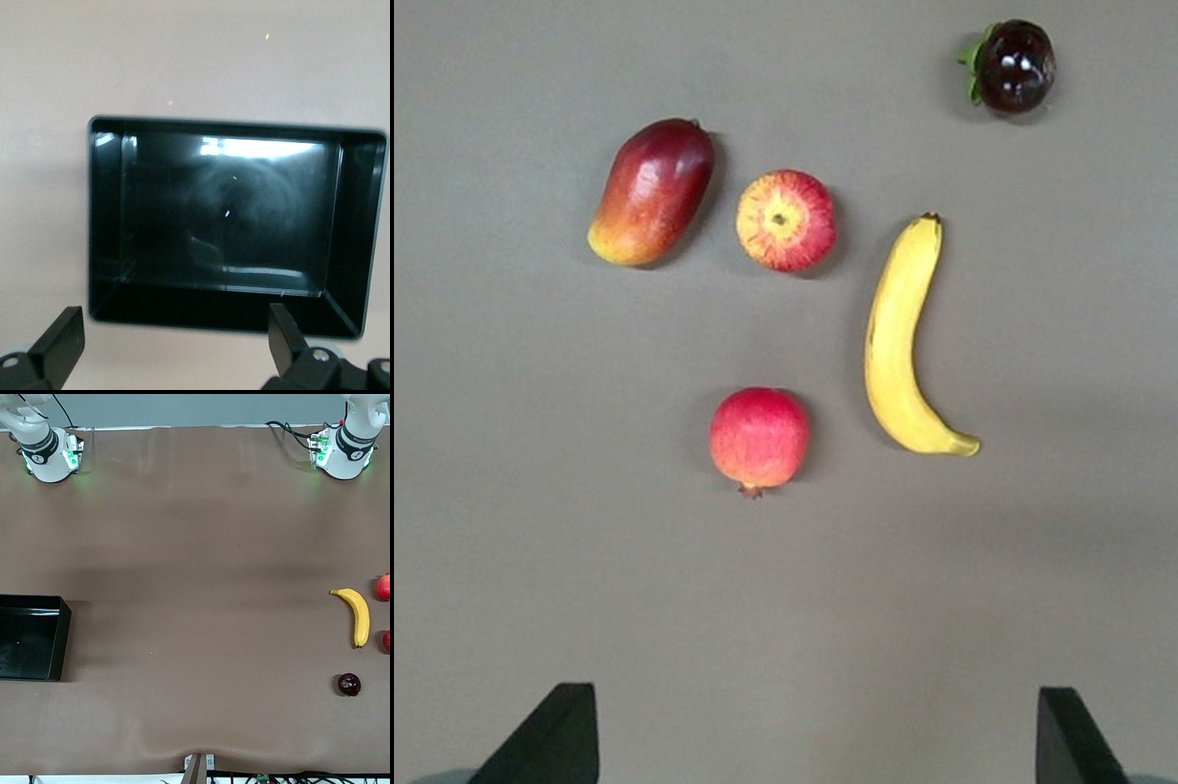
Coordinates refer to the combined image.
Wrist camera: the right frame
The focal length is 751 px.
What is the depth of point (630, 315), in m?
0.614
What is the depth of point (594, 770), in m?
0.155
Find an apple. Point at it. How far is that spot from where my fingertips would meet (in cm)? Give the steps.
Where the fingertips would meet: pixel (817, 725), depth ≈ 16.4 cm
Apple: pixel (784, 221), depth ≈ 53.3 cm
Ahead = object depth − fingertip depth = 53.3 − 16.4 = 36.9 cm
Right of the fingertips ≈ -4.6 cm
Down from the fingertips ≈ -22.0 cm
Total distance = √(ahead² + right² + down²) = √(36.9² + (-4.6)² + (-22.0)²) = 43.2 cm
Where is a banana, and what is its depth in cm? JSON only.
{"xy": [905, 339], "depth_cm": 57.3}
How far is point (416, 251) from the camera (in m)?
0.608
